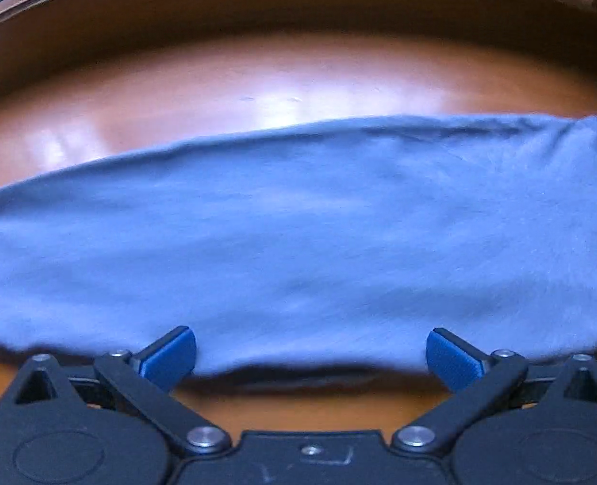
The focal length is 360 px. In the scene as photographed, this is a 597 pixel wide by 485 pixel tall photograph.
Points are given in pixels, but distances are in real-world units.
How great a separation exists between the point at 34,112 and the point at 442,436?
37.7 cm

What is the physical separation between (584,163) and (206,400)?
0.306 m

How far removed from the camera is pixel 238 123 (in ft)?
0.776

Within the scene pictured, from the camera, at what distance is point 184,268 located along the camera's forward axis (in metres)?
0.175

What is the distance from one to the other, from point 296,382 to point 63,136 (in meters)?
0.255

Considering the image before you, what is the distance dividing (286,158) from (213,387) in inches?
5.17

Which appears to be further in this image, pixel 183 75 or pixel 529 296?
pixel 183 75

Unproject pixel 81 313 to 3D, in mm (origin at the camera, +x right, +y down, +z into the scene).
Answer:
(-113, 35, 162)

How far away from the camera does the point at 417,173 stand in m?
0.205

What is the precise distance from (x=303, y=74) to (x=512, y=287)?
0.703ft

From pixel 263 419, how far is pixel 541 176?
23.2cm

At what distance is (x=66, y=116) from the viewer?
0.822 ft

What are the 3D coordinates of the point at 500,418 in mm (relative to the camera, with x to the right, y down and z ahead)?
(42, 36, 60)

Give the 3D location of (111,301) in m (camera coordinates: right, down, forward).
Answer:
(-0.096, 0.029, 0.166)

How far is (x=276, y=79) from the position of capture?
26.2cm

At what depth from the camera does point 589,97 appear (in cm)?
28.5

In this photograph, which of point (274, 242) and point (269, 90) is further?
point (269, 90)

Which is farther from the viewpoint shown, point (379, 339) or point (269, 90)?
point (269, 90)

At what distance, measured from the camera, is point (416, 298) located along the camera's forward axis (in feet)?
0.542

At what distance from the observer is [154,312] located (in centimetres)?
16.4

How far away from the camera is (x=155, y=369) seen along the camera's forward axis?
0.343 feet
